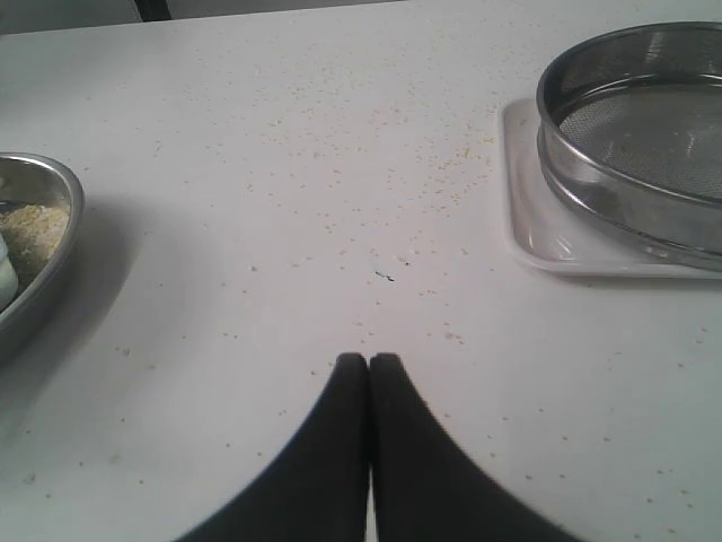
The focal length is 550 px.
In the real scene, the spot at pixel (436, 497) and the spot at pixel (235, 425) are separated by 0.217 m, point to point.
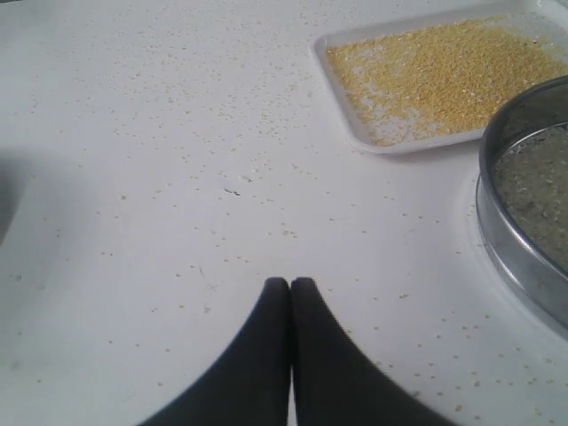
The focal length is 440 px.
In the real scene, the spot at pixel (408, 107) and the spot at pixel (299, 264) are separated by 0.173 m, point to point.
